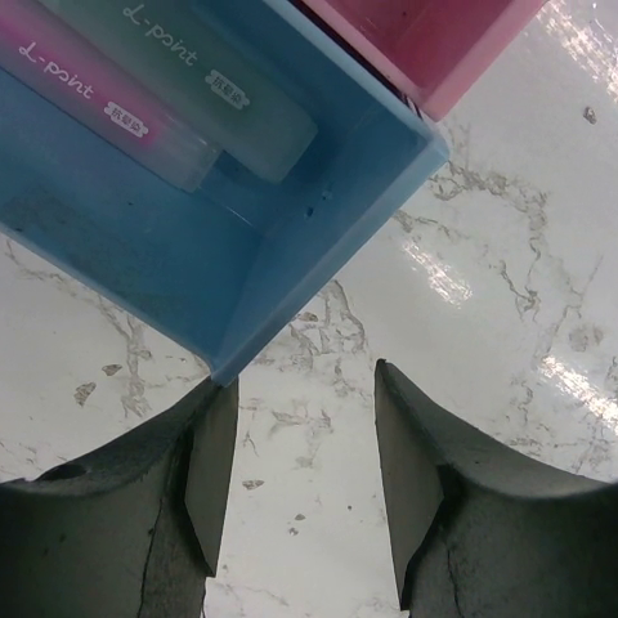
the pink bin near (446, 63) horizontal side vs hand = right
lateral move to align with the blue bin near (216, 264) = 2.5 cm left
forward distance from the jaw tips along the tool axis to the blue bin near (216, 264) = 2.3 cm
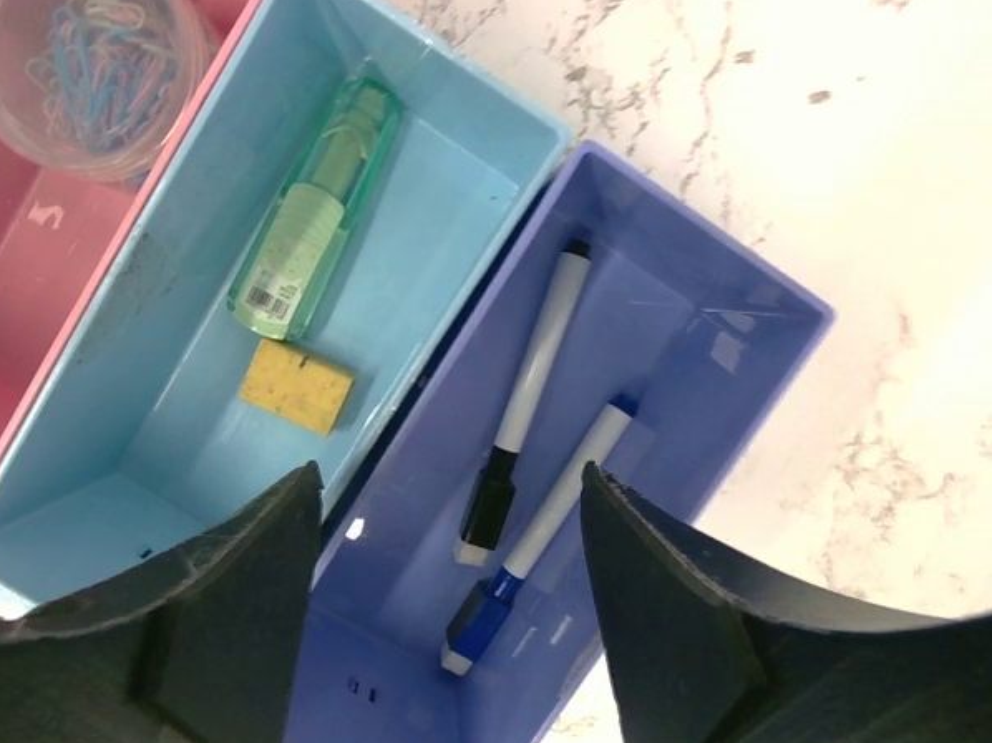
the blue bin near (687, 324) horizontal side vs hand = right
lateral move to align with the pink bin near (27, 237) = 14.4 cm left
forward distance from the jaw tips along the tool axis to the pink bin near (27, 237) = 10.2 cm
